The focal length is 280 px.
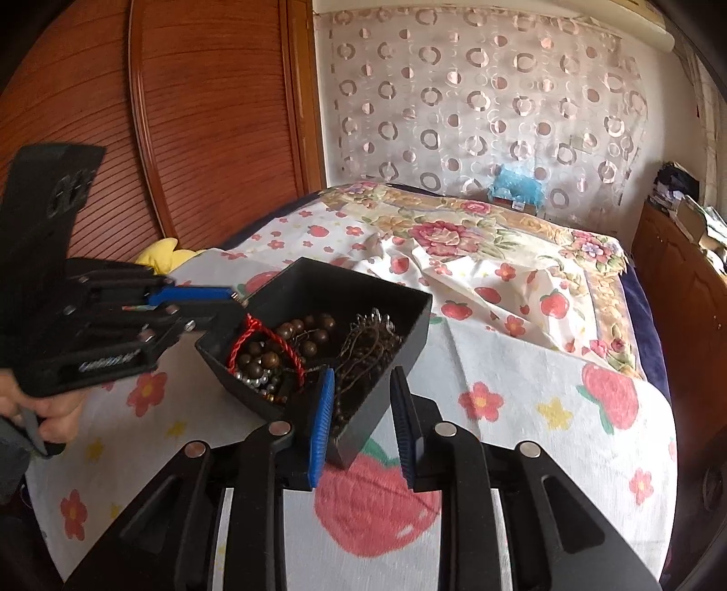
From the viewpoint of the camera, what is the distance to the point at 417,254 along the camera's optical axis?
821 mm

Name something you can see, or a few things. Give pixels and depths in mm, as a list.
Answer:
- box (411, 339): 178 mm

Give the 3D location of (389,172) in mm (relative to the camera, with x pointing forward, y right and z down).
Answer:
(1930, 206, -1010)

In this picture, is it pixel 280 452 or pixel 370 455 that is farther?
pixel 370 455

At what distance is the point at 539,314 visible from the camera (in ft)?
1.78

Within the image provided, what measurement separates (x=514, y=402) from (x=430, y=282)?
0.57 metres

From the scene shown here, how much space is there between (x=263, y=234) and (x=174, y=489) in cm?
90.2

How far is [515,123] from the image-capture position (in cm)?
130.0

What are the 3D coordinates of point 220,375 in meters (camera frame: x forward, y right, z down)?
(0.182, -0.104, 0.051)

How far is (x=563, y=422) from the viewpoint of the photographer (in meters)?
0.16

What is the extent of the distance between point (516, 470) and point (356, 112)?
222.6cm

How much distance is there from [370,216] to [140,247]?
0.88m

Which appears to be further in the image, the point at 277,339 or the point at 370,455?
the point at 277,339

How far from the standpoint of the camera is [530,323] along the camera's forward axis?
54.8 cm

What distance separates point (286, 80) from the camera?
2.913ft

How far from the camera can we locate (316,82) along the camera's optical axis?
161.4 cm

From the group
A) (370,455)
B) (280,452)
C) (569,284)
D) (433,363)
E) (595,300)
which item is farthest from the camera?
(569,284)

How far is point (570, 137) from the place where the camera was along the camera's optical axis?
113.6 cm
